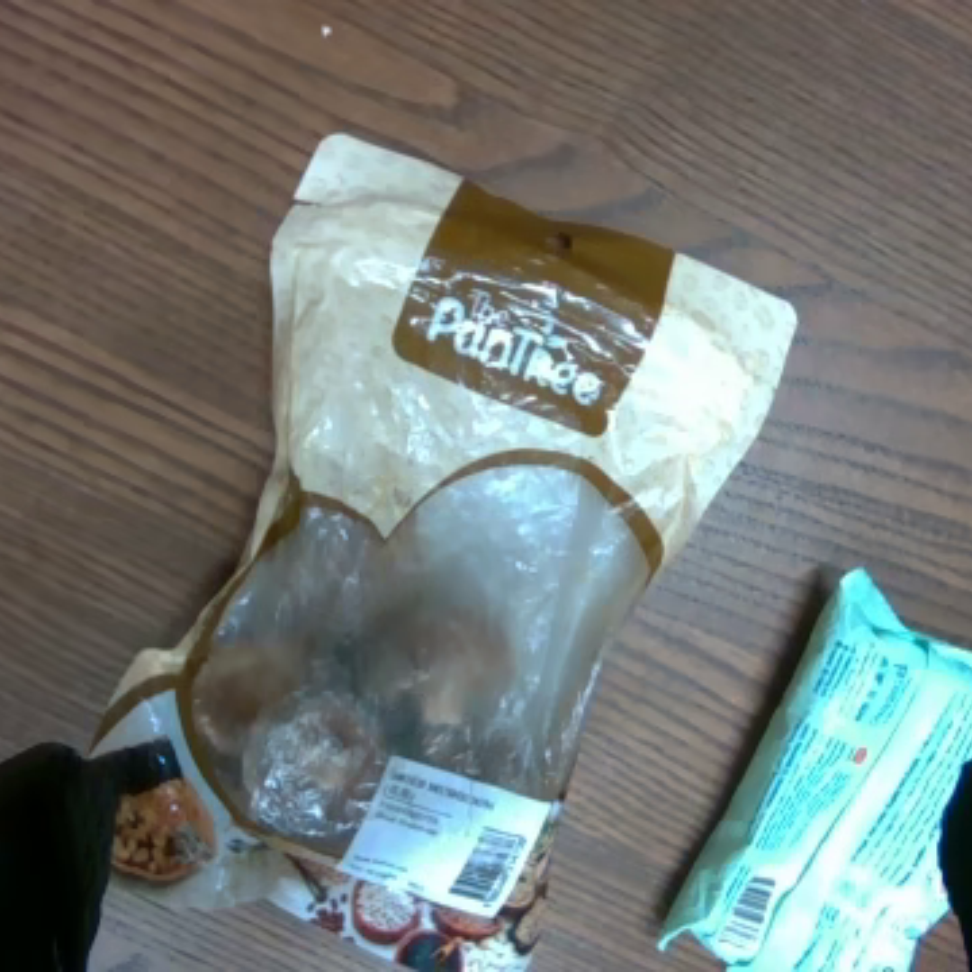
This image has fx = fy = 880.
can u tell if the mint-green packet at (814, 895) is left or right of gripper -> right
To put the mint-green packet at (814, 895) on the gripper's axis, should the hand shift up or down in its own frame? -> down
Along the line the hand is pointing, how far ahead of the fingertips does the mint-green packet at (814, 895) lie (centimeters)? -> 11.2 cm
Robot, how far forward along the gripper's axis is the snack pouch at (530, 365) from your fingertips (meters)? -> 0.171 m
